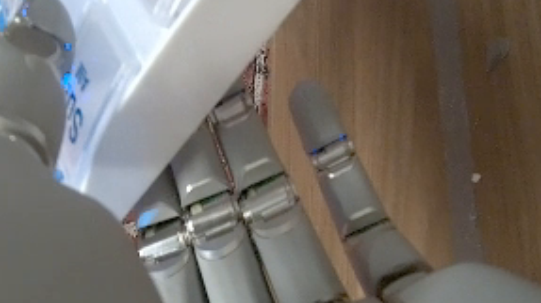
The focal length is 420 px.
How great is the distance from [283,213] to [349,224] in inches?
1.04

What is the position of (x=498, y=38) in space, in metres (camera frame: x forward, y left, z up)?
(0.290, -0.130, 0.057)

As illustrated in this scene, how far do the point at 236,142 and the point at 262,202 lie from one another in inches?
0.78

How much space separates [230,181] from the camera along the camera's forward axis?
126 millimetres

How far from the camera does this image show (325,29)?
47.9cm

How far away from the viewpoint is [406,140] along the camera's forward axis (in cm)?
33.7

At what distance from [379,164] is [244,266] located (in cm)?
25.9

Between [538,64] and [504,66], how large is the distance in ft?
0.064

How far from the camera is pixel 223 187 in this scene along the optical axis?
0.407 feet

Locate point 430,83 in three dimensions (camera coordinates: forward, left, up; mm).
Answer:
(329, -107, 40)

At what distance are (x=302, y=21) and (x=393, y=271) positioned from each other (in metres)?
0.446

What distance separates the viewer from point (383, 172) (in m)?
0.350

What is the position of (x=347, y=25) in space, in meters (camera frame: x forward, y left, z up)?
(0.443, -0.068, 0.106)

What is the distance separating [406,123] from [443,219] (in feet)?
0.257

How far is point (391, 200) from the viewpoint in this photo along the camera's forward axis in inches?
13.15

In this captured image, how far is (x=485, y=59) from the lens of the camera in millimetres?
295

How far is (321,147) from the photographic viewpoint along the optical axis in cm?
14.7

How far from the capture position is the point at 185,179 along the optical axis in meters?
0.123
